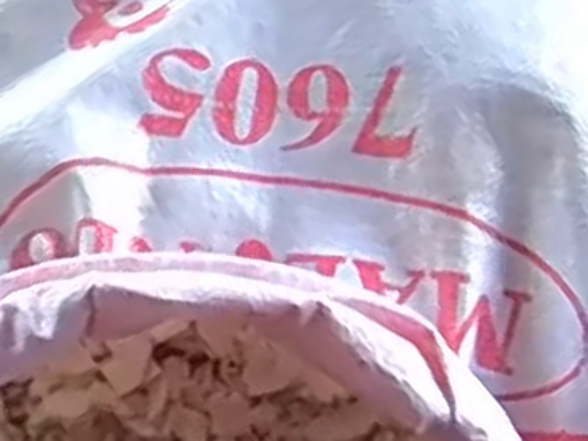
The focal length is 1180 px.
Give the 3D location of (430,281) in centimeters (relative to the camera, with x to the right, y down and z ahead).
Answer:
(6.1, 2.7, 52.7)

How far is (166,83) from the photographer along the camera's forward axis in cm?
57.5

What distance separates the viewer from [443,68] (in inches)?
21.69

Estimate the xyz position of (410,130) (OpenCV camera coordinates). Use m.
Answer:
(0.054, -0.042, 0.549)

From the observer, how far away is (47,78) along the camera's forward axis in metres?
0.589

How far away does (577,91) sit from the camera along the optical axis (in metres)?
0.539

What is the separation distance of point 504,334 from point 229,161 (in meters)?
0.154

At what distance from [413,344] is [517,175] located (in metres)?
0.098

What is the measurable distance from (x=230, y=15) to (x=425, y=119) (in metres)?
0.116

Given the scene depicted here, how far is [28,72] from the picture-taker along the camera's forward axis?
1.977 feet

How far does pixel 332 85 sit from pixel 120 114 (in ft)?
0.339

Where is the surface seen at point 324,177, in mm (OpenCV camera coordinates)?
(15, -20, 559)

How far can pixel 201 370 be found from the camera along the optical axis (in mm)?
609

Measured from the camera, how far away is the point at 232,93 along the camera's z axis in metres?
0.576

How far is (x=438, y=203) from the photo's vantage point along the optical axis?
533 millimetres

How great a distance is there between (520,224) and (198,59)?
0.579 ft

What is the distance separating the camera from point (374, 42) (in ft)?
1.867
